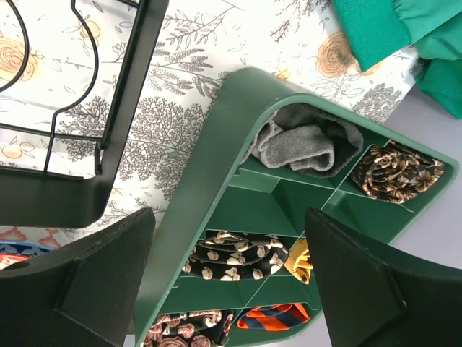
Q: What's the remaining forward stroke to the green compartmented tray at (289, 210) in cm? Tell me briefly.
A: The green compartmented tray at (289, 210): 7.9cm.
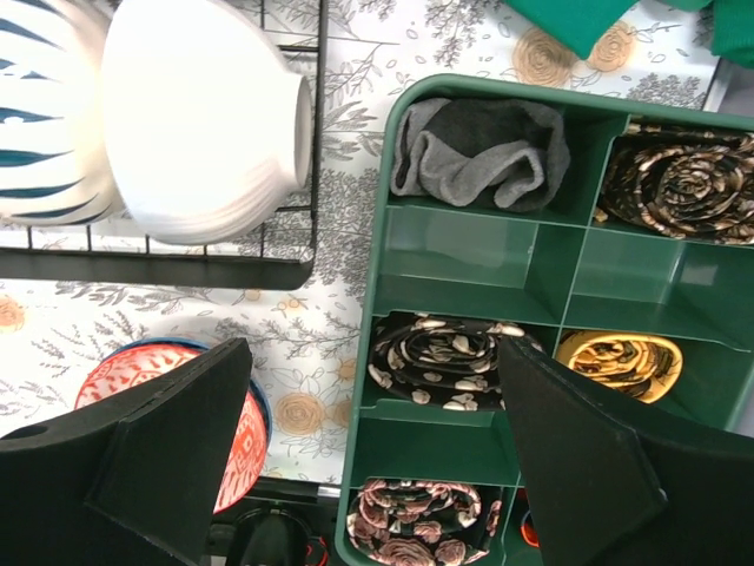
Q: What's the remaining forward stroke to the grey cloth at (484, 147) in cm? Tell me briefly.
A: The grey cloth at (484, 147): 14.5cm.
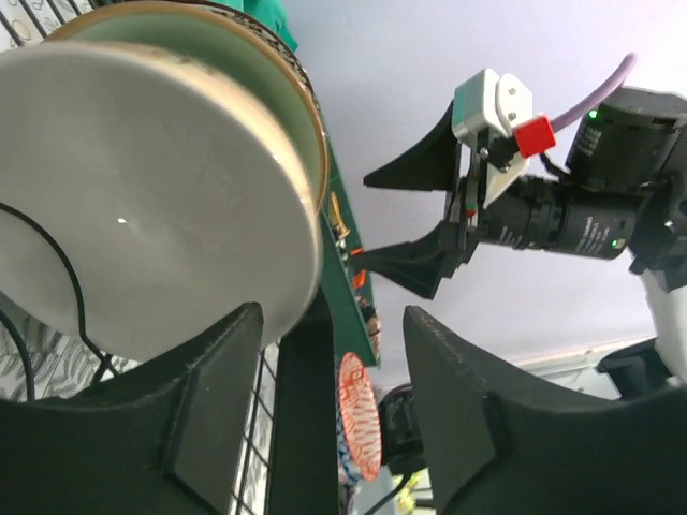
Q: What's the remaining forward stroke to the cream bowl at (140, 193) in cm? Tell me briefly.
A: The cream bowl at (140, 193): 1.8cm.
